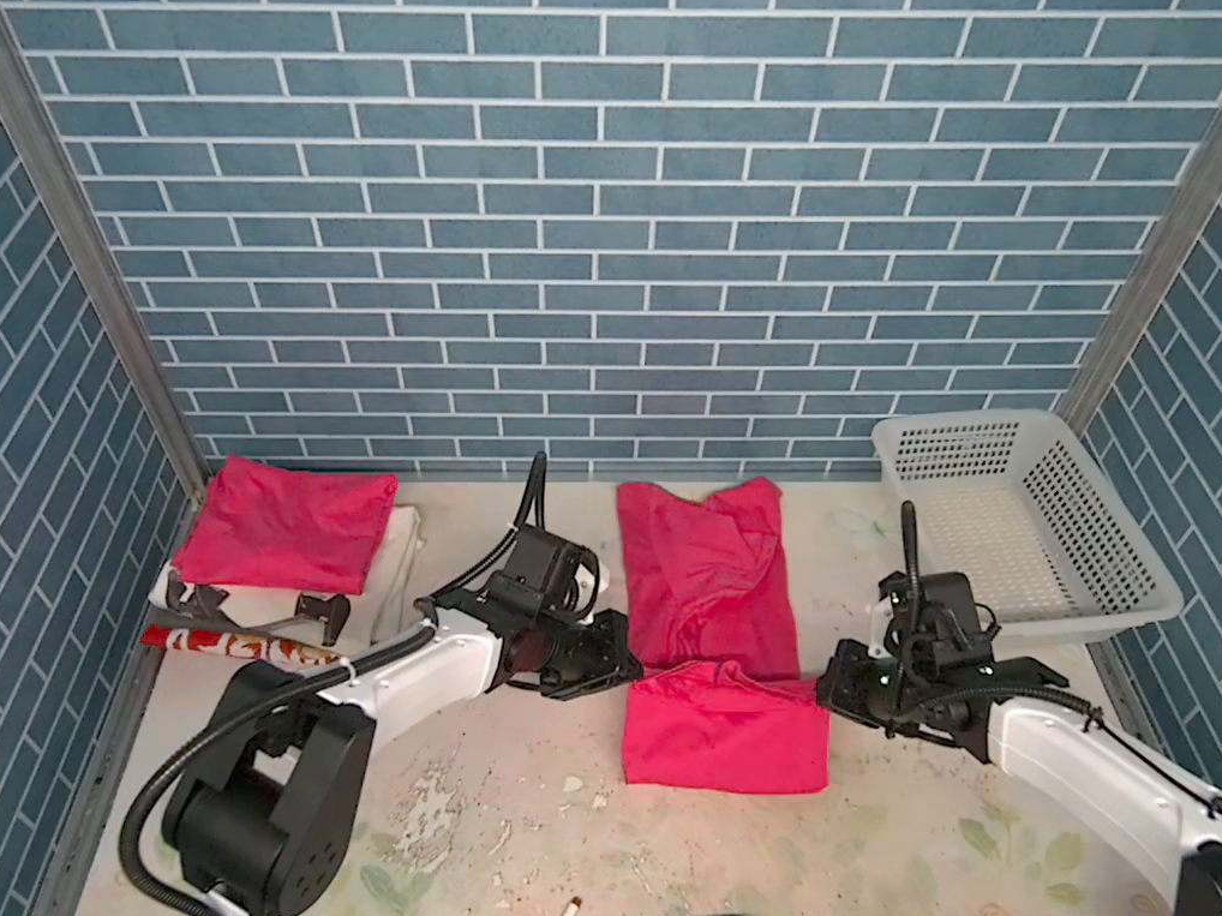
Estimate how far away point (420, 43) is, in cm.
82.8
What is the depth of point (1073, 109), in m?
0.889
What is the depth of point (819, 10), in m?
0.813
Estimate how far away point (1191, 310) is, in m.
0.976
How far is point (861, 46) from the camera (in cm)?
83.5
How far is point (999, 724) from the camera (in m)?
0.620
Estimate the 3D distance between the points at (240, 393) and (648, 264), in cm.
55.7
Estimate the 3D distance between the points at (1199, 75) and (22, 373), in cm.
119.7
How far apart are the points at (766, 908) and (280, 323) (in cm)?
86.1
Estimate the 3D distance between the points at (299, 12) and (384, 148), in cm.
13.7
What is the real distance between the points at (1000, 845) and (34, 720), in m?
0.999
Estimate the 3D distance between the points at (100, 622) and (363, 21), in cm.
70.9
